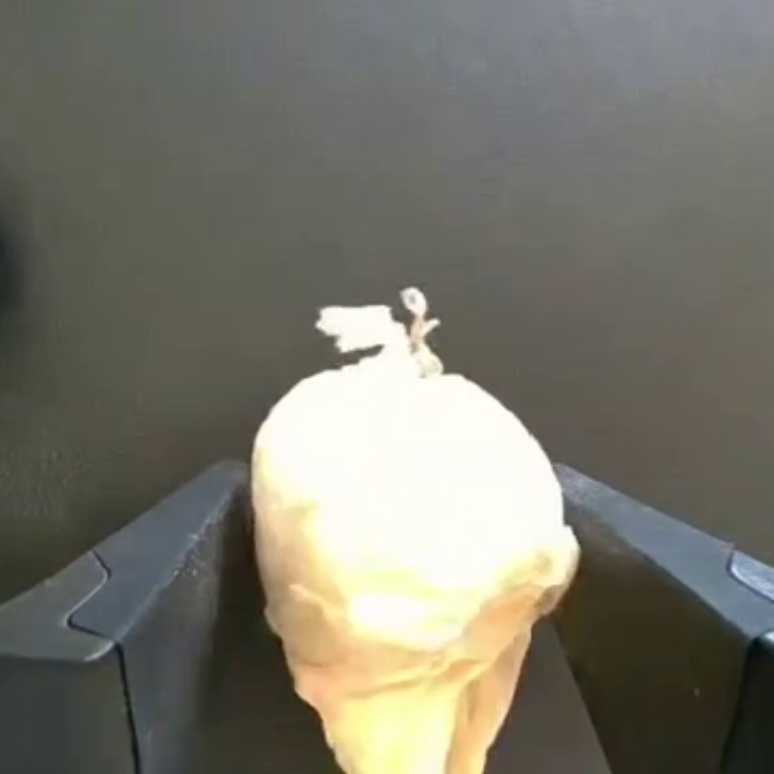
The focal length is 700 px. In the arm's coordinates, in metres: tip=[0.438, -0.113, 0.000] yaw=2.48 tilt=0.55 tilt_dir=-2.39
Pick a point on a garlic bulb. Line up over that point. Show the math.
Garlic bulb: pixel (405, 547)
Spot straight below the gripper: (409, 509)
Error right in the picture ≈ -0.005 m
Error up in the picture ≈ -0.005 m
Picture right, in the arm's axes = (cos(yaw), sin(yaw)) = (cos(2.48), sin(2.48)) = (-0.789, 0.614)
Picture up, in the arm's axes = (-sin(yaw), cos(yaw)) = (-0.614, -0.789)
Move = error right × picture right + error up × picture up = -0.005 × (-0.789, 0.614) + (-0.005) × (-0.614, -0.789) = (0.007, 0.001) m
Target = tip + move = (0.438, -0.113) + (0.007, 0.001) = (0.445, -0.112) m
Distance to move = √(0.007² + 0.001²) = 0.007 m
Lined up before moving (within 0.02 m)? 0.007 < 0.02, so yes
